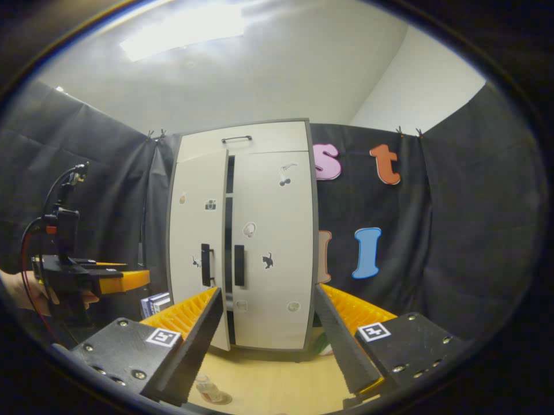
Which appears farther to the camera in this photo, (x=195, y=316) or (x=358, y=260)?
(x=358, y=260)

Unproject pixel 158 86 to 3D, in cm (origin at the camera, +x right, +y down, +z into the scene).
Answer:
(-142.5, -175.1, 145.5)

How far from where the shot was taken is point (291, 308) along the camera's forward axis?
0.522 meters

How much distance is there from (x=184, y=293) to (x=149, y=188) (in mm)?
805

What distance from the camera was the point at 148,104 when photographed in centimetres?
167.6

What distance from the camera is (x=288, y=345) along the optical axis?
49.1cm

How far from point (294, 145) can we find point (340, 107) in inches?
91.43

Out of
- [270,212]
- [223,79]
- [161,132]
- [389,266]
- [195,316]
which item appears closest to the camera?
[195,316]

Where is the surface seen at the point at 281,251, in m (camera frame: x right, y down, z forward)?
(0.015, 0.156, 0.560)

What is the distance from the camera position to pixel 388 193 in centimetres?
94.2

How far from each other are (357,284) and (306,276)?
555 mm

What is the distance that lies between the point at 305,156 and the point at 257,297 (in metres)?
0.564

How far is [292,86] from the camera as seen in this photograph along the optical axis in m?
1.879

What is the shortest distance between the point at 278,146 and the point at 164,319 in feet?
2.167

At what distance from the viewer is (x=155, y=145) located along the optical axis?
103.7 cm

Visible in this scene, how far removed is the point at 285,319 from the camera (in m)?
0.516

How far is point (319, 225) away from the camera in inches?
36.87

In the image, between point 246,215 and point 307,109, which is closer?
point 246,215

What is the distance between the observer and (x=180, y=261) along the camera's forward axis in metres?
0.558

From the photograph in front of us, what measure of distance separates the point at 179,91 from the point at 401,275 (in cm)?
303.0

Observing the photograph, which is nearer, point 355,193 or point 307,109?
point 355,193

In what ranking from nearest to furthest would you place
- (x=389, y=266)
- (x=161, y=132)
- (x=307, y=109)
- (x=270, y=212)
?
(x=270, y=212)
(x=389, y=266)
(x=161, y=132)
(x=307, y=109)

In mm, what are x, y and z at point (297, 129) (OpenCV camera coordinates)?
(83, -337, 650)
